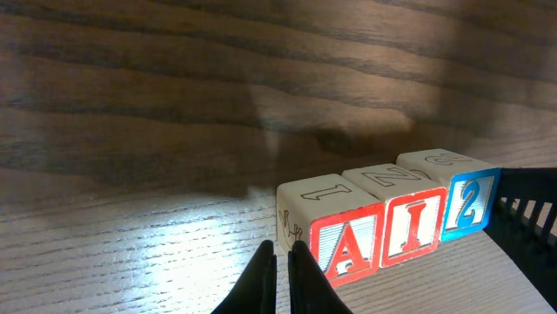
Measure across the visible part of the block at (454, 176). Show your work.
True span ≈ 3.9 cm
Edges: (438, 149), (484, 227)
Apparent span = √((484 − 438)² + (227 − 149)²) = 91 px
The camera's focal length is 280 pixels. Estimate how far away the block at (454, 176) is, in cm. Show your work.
Depth = focal length × true span / apparent span = 280 × 3.9 / 91 = 12.0 cm
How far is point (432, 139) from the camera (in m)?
0.140
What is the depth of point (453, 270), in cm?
18.2
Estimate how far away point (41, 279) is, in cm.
9.2
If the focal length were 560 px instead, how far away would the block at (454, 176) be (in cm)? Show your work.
Depth = focal length × true span / apparent span = 560 × 3.9 / 91 = 24.0 cm
